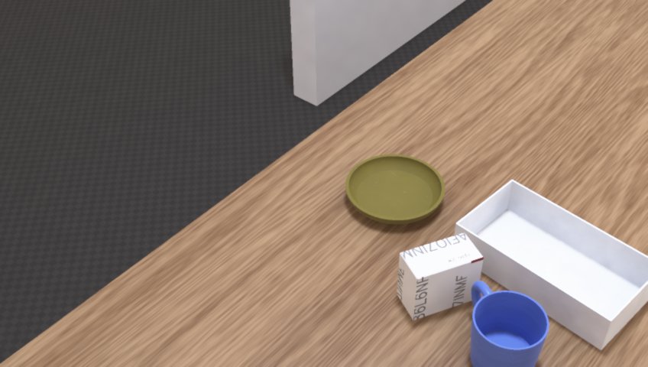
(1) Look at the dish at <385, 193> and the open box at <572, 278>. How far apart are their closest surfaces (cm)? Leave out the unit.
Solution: 4.8
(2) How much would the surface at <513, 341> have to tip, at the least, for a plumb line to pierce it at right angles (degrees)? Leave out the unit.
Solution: 0
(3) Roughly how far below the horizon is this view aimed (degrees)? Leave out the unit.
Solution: 41
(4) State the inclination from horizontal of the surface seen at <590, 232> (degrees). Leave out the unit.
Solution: 90
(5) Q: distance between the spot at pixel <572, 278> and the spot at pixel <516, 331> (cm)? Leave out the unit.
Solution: 11.1
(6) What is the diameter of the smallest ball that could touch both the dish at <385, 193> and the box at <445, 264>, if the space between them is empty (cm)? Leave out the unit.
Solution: 8.0
